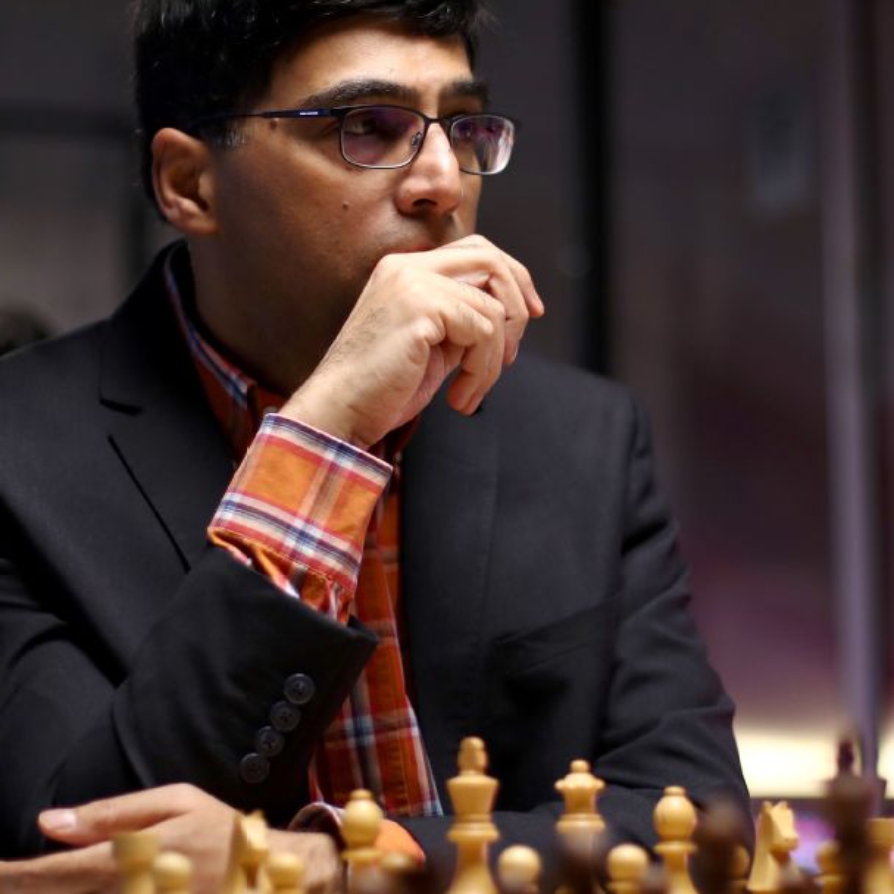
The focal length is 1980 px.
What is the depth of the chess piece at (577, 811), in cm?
110.1
